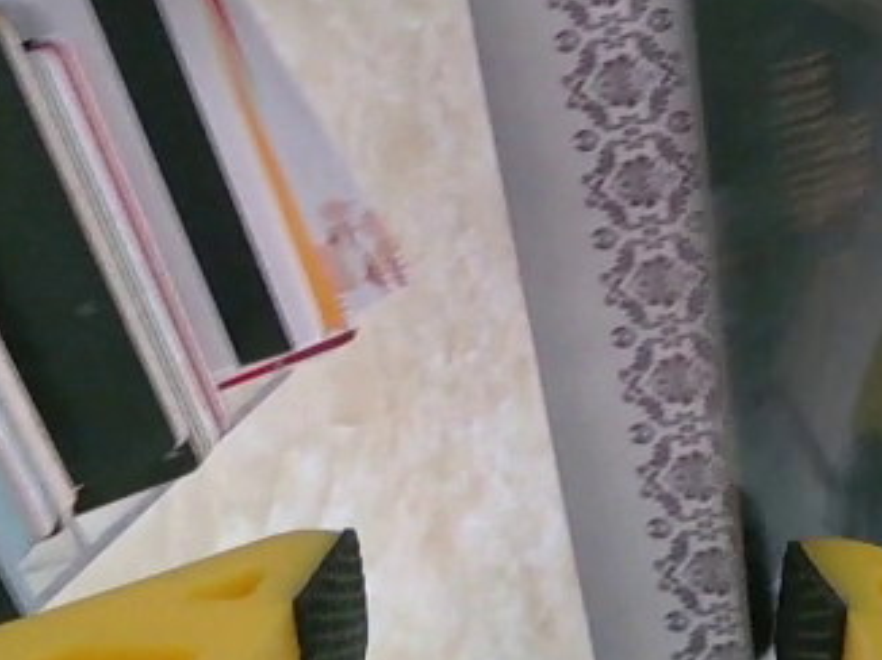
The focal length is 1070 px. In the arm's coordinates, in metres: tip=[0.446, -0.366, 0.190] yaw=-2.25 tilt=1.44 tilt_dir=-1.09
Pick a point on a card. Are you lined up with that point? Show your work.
Card: pixel (840, 193)
Spot straight below the gripper: (572, 586)
Offset right in the picture ≈ -0.015 m (measured in the arm's xy plane; from this camera angle, the point appears right of the landing spot)
Offset up in the picture ≈ 0.026 m
Picture right, in the arm's axes = (cos(yaw), sin(yaw)) = (cos(-2.25), sin(-2.25)) = (-0.628, -0.778)
Picture up, in the arm's axes = (-sin(yaw), cos(yaw)) = (0.778, -0.628)
Move = offset right * picture right + offset up * picture up = -0.015 * (-0.628, -0.778) + 0.026 * (0.778, -0.628) = (0.030, -0.005) m
Target = tip + move = (0.446, -0.366) + (0.030, -0.005) = (0.476, -0.371) m
Length of the move = sqrt(0.030^2 + (-0.005)^2) = 0.030 m
Lined up (within 0.02 m)? 0.030 >= 0.02, so no
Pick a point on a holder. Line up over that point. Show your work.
Holder: pixel (17, 274)
Spot straight below the gripper: (572, 586)
Offset right in the picture ≈ 0.023 m (measured in the arm's xy plane; from this camera angle, the point appears left of the landing spot)
Offset up in the picture ≈ 0.071 m
Picture right, in the arm's axes = (cos(yaw), sin(yaw)) = (cos(-2.25), sin(-2.25)) = (-0.628, -0.778)
Picture up, in the arm's axes = (-sin(yaw), cos(yaw)) = (0.778, -0.628)
Move = offset right * picture right + offset up * picture up = 0.023 * (-0.628, -0.778) + 0.071 * (0.778, -0.628) = (0.041, -0.062) m
Target = tip + move = (0.446, -0.366) + (0.041, -0.062) = (0.487, -0.428) m
Length of the move = sqrt(0.041^2 + (-0.062)^2) = 0.074 m
Already lined up (within 0.02 m)? 0.074 >= 0.02, so no
